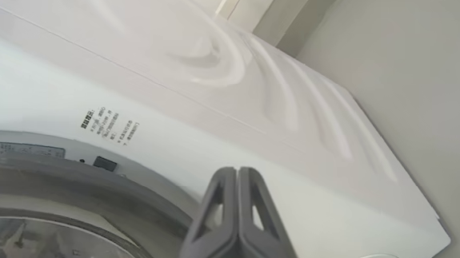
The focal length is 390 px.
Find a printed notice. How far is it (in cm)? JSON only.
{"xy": [104, 122], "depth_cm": 34.1}
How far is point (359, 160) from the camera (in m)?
0.512
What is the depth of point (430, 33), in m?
0.703
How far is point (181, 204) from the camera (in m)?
0.380
